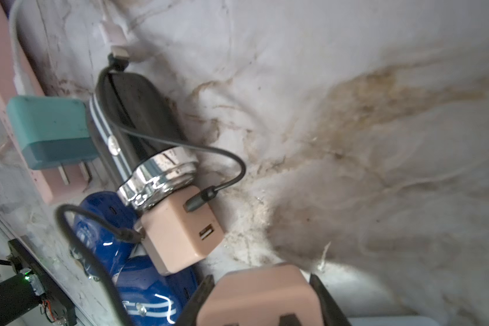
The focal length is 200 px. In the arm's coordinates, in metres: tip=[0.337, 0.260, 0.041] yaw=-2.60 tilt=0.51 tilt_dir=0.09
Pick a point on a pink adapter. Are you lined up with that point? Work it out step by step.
Pink adapter: pixel (259, 294)
Spot straight below the gripper: (281, 256)
Offset right in the image ≈ 0.011 m (measured in the arm's xy plane; from this camera angle, the point appears left of the landing spot)
Offset up in the image ≈ 0.022 m (measured in the arm's xy plane; from this camera angle, the point appears below the landing spot)
Image right, in the arm's axes = (cos(yaw), sin(yaw)) = (cos(-2.60), sin(-2.60)) = (-0.857, -0.516)
Image up, in the arm's axes = (-sin(yaw), cos(yaw)) = (0.516, -0.857)
Move = offset right × image right + offset up × image up = 0.011 × (-0.857, -0.516) + 0.022 × (0.516, -0.857) = (0.002, -0.025) m
New position = tip + move = (0.337, 0.260) + (0.002, -0.025) = (0.339, 0.235) m
Distance to move = √(0.002² + (-0.025)²) = 0.025 m
Lined up (within 0.02 m)? 0.025 ≥ 0.02, so no
